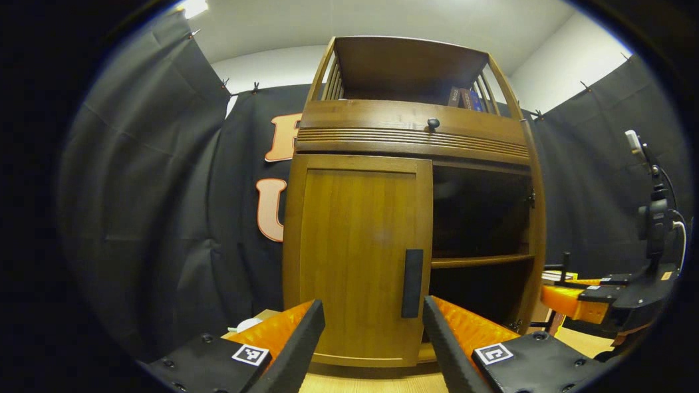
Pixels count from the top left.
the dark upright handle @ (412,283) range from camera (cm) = 31.6
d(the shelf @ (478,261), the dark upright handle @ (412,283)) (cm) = 15.2
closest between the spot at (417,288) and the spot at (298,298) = spot at (417,288)
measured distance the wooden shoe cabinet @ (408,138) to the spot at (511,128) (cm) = 27.7
